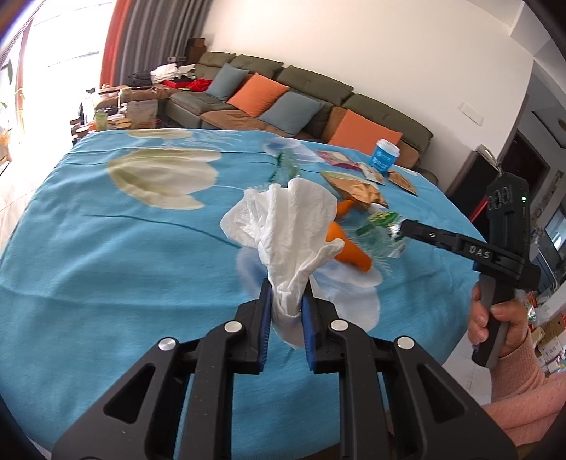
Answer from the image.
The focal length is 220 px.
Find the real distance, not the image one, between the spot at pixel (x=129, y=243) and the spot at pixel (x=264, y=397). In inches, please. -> Around 6.1 in.
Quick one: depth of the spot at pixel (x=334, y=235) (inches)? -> Maybe 8.7 in.
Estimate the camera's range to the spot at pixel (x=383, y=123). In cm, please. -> Maybe 131.9 cm.
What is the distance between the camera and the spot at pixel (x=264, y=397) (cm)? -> It's about 10.4 cm away.
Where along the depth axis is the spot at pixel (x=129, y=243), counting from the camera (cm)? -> Approximately 14.8 cm.
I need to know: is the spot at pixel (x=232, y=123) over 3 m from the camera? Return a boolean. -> false
